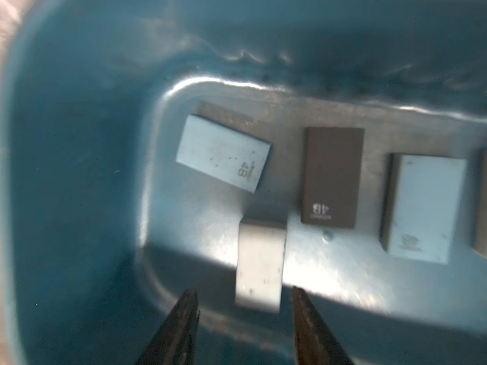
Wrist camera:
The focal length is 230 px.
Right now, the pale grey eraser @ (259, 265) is 2.6 cm from the gripper tips.
